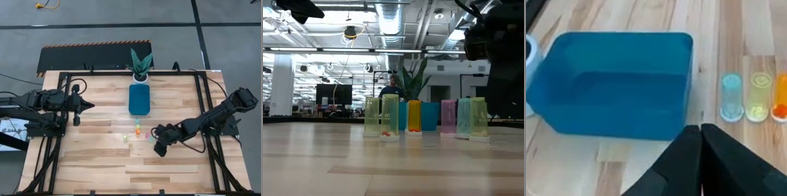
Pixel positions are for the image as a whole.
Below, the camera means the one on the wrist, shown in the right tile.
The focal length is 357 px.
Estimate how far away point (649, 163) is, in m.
0.399
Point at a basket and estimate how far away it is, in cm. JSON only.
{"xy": [611, 81], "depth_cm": 49.1}
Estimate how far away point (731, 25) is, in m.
0.546
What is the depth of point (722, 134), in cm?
9.7
